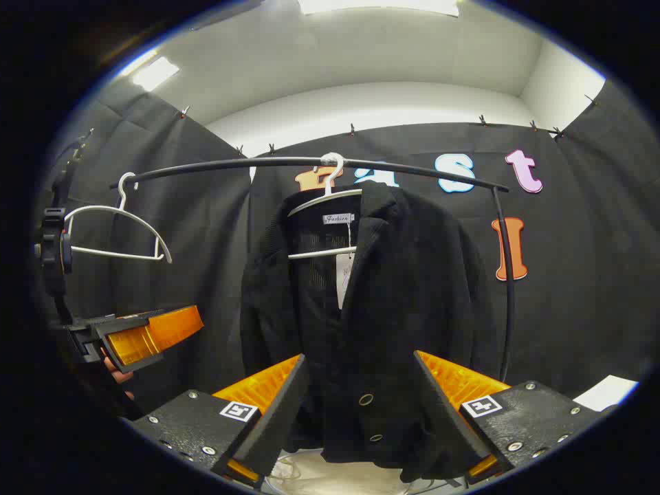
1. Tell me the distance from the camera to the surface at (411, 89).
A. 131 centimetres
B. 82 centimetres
A.
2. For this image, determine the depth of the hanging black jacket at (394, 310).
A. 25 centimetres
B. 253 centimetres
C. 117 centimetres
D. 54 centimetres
A.
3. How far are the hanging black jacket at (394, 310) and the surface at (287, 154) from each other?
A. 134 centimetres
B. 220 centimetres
A.
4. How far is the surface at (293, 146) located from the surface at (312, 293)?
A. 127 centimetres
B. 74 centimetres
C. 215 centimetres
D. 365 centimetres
A.
